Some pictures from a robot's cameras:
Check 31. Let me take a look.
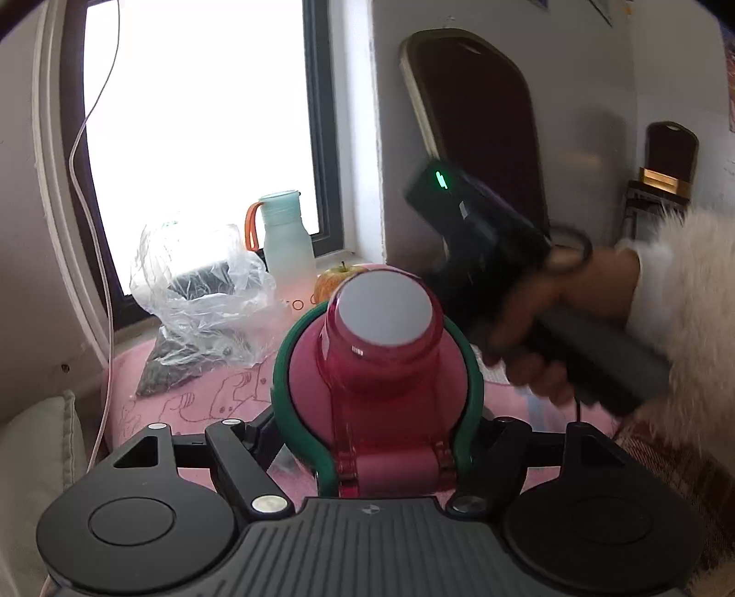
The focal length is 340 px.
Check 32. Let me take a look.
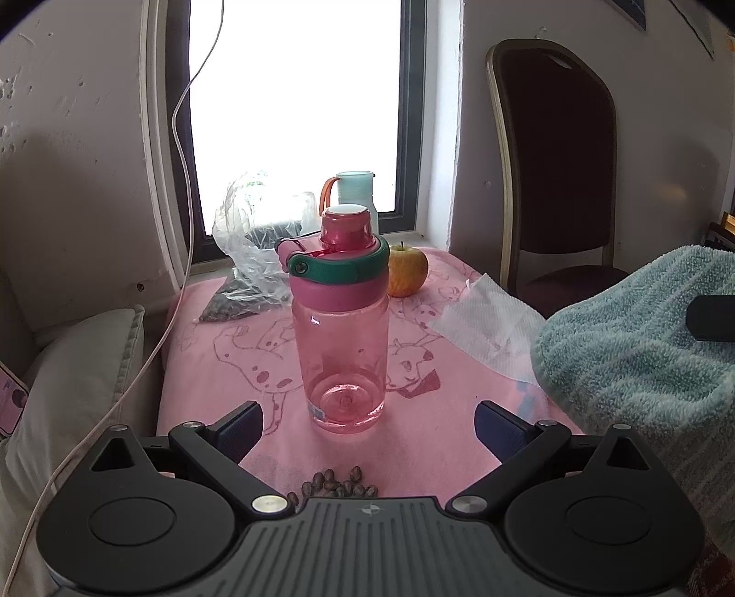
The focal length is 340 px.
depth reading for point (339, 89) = 539 mm
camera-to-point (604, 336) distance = 121 mm
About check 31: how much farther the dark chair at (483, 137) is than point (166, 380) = 218 mm
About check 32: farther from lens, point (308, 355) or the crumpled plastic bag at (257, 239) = the crumpled plastic bag at (257, 239)
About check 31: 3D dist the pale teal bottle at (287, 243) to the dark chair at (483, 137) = 423 mm
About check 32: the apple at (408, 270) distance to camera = 458 mm
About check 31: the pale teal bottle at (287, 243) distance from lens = 412 mm
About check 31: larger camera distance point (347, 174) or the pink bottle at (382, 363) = point (347, 174)
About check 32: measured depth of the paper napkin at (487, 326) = 419 mm
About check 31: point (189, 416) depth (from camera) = 296 mm
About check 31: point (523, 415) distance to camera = 268 mm
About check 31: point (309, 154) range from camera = 591 mm
